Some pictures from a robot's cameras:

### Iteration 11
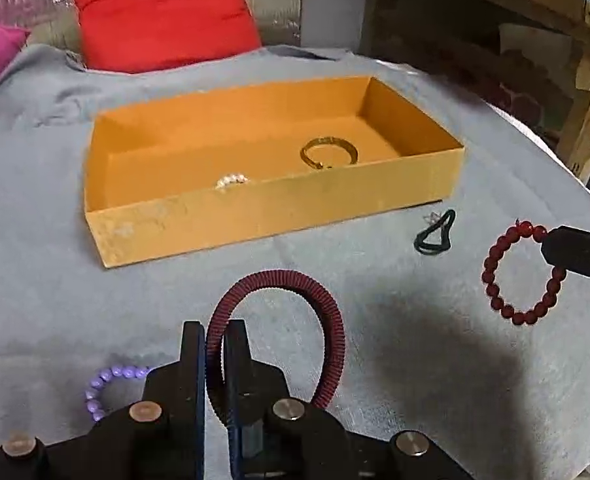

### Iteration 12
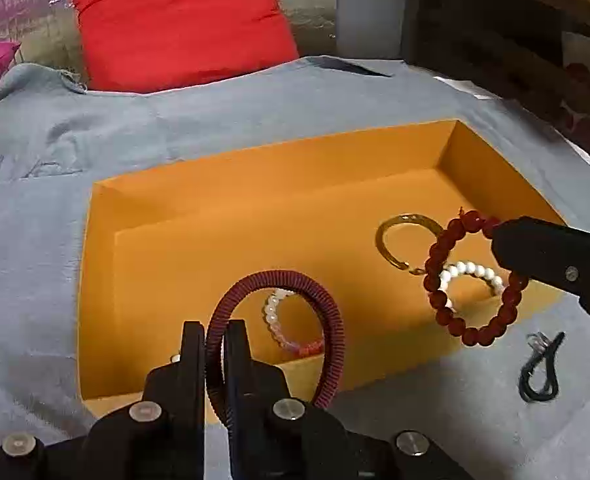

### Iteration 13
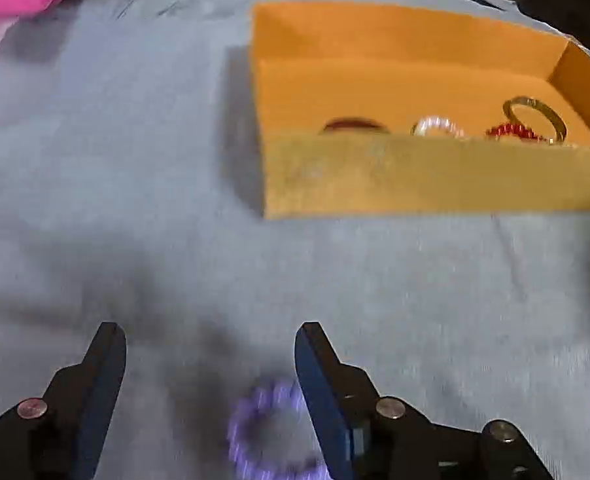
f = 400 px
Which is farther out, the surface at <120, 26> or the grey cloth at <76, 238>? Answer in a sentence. The surface at <120, 26>, it's more distant.
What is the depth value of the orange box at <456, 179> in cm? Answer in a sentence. The depth is 22.1 cm.
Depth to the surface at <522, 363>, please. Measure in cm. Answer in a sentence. I'd estimate 18.9 cm.
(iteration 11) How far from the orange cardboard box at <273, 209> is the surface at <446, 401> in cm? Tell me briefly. Straight line: 20.7 cm.
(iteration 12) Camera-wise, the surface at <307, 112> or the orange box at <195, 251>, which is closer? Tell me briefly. Looks like the orange box at <195, 251>.
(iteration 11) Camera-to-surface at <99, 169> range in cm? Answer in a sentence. It's 38.1 cm away.
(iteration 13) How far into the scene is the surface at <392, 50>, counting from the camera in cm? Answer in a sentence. The depth is 35.2 cm.
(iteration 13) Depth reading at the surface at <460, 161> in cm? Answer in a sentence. The surface at <460, 161> sits about 20.9 cm away.
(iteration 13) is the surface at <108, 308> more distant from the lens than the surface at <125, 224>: No
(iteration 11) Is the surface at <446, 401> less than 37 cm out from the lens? Yes
